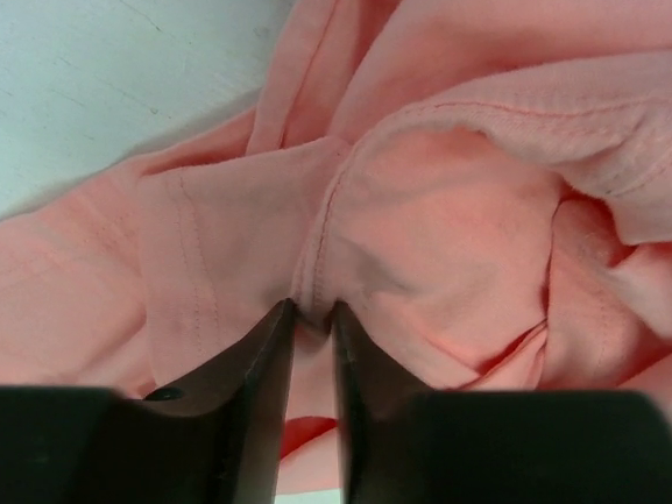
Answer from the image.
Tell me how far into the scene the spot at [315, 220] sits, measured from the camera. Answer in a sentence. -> That's 4.8 inches.
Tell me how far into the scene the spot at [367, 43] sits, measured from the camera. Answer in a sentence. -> That's 4.7 inches.
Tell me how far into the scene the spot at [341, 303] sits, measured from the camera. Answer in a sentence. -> That's 5.3 inches.
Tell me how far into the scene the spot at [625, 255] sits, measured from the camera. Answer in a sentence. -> That's 4.7 inches.
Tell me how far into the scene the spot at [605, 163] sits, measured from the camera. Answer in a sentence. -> That's 3.3 inches.
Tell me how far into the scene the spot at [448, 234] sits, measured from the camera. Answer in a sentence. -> That's 4.9 inches.
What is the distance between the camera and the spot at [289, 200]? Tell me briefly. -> 5.2 inches, roughly.
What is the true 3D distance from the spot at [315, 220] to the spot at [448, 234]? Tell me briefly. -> Around 1.4 inches.
